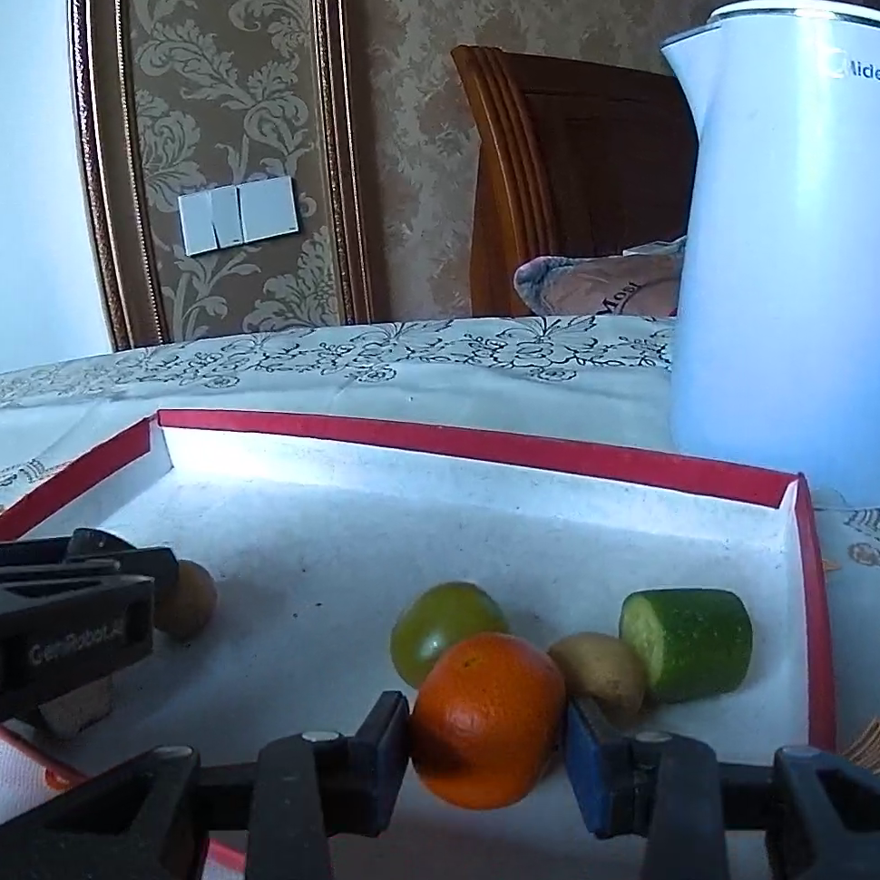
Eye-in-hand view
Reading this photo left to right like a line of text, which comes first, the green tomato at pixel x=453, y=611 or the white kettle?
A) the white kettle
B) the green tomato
B) the green tomato
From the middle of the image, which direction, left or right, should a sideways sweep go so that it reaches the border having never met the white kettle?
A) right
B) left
B) left
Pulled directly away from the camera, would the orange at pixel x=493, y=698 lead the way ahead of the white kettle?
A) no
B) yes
A) no
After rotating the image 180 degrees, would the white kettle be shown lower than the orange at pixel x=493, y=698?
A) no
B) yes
B) yes
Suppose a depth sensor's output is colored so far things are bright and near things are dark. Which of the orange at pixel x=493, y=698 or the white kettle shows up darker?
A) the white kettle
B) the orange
B) the orange
